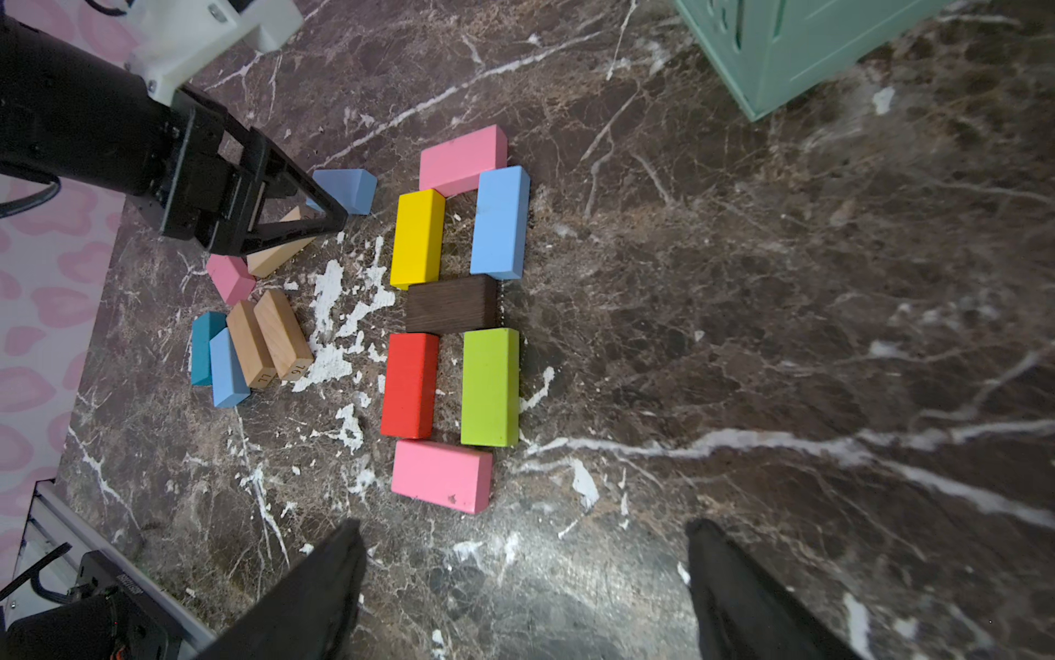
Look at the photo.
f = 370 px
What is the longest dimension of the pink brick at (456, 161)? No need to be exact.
About 6 centimetres.

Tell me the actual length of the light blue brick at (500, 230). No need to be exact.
I'd guess 6 centimetres.

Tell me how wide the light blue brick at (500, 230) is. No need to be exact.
Roughly 3 centimetres.

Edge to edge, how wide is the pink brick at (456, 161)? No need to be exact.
Close to 3 centimetres.

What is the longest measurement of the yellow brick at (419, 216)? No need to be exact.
Around 6 centimetres long.

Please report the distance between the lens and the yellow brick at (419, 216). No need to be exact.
25 centimetres, roughly.

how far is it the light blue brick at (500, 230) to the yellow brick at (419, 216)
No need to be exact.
About 7 centimetres, straight-line.

